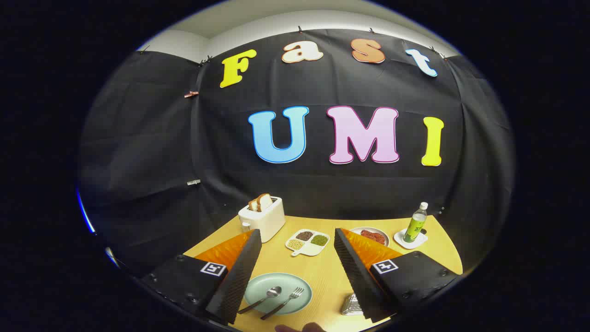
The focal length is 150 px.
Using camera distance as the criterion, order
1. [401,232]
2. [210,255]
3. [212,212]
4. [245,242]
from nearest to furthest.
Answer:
[210,255] < [245,242] < [401,232] < [212,212]

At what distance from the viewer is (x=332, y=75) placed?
22.59 inches

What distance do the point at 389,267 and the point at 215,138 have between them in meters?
1.006

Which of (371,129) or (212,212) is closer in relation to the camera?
(371,129)

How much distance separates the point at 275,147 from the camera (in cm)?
75.0

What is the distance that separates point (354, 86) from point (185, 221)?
132.2cm

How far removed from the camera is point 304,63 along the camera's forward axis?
1.908 feet

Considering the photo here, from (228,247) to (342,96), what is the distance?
2.422 ft

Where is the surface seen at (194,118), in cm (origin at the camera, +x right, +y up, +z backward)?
(-70.5, 41.6, -78.8)

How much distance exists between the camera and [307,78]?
607mm

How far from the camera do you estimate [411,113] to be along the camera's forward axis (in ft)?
1.745

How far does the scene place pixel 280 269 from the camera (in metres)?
0.414

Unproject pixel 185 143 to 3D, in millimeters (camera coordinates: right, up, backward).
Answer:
(-747, 217, -783)

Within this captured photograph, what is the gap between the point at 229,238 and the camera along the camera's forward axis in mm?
598

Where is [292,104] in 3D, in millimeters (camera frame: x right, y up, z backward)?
(-27, 377, -667)

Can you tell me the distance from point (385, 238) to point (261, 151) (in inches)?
30.00

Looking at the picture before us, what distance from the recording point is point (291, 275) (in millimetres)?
366

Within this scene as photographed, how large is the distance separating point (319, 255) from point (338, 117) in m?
0.673

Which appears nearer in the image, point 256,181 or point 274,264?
point 274,264

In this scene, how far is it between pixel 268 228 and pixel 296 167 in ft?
1.195

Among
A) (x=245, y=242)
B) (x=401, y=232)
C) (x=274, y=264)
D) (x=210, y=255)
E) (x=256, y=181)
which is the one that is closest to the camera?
(x=210, y=255)

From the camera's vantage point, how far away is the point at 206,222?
896 mm

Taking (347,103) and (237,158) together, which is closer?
(347,103)
